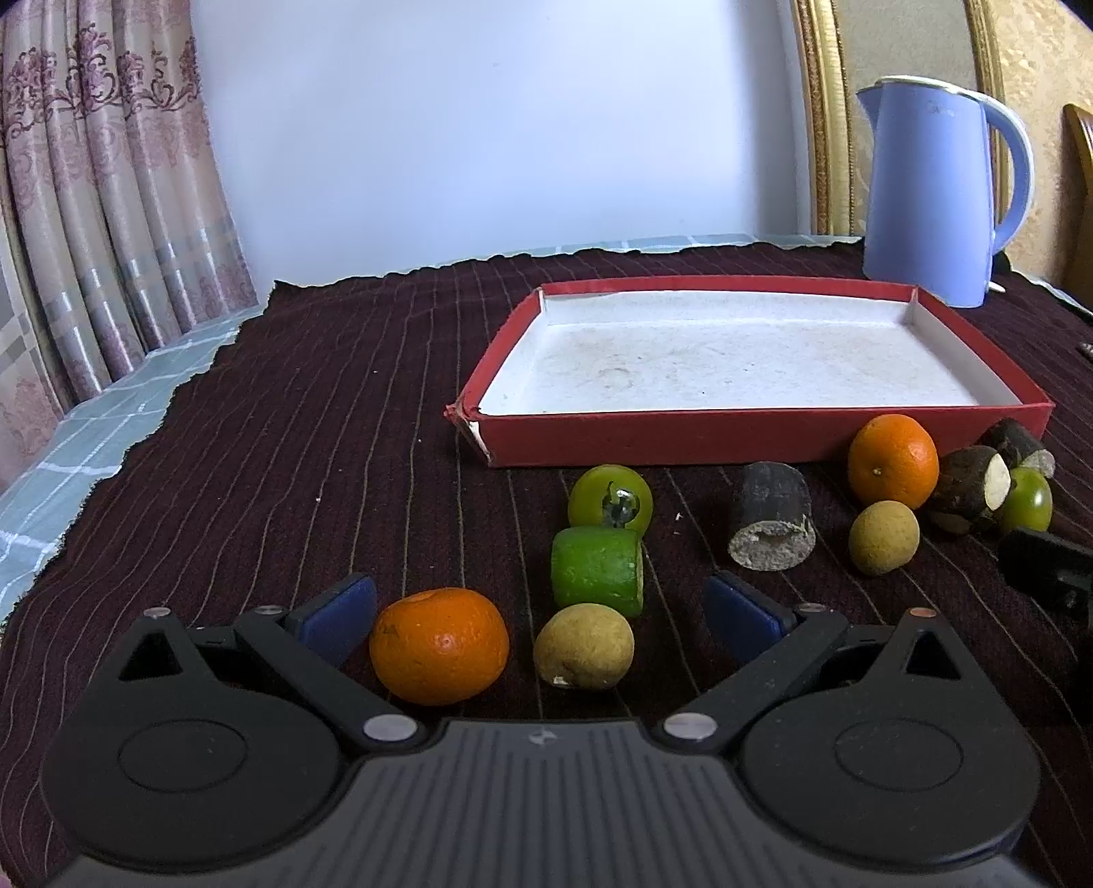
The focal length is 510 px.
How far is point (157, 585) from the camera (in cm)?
20.4
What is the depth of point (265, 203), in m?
0.94
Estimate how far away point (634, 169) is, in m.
0.80
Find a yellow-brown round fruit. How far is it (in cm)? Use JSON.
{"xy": [886, 531], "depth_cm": 15.3}
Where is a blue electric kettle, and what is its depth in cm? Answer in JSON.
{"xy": [931, 232], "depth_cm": 35.3}
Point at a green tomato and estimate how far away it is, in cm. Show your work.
Position in the image: (609, 494)
Edges: (570, 491), (653, 504)
Apparent size = √((653 − 570)² + (504 − 491)²) = 84 px
Actual size ≈ 3.2 cm
Distance from the camera = focal length × actual size / apparent size = 510 × 3.2 / 84 = 19.4 cm
